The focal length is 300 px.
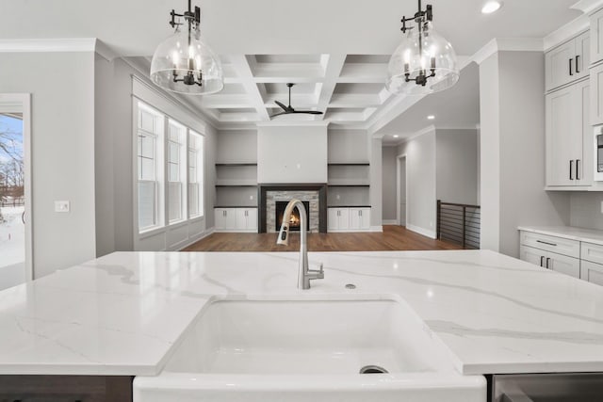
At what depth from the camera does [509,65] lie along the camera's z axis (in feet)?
9.87

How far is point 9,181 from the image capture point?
321cm

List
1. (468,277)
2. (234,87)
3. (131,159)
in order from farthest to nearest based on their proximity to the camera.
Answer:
(234,87), (131,159), (468,277)

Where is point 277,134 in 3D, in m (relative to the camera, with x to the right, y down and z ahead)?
(-0.63, -1.75, 7.71)

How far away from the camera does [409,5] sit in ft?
8.08

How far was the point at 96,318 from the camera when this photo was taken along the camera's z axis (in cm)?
86

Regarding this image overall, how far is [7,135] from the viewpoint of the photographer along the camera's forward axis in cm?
318

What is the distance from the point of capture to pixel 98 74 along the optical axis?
3.18m

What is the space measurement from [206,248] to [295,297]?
17.1 feet

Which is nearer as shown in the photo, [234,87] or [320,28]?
[320,28]

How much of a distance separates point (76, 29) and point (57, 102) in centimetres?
76

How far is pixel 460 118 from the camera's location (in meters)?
6.17

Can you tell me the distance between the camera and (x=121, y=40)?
305cm

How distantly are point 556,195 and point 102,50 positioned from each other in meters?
5.03

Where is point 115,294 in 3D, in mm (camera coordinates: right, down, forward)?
(-672, 337, 1065)

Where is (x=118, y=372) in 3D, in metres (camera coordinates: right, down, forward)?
(-0.40, 0.37, 0.64)

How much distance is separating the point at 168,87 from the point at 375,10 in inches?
74.1

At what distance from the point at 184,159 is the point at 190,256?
4.85 meters

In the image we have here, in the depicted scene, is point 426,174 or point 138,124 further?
point 426,174

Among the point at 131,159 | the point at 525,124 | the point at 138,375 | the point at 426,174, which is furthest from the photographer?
the point at 426,174

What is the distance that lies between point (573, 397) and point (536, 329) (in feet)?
0.53

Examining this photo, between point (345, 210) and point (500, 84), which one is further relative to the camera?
point (345, 210)

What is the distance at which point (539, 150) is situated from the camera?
9.84ft
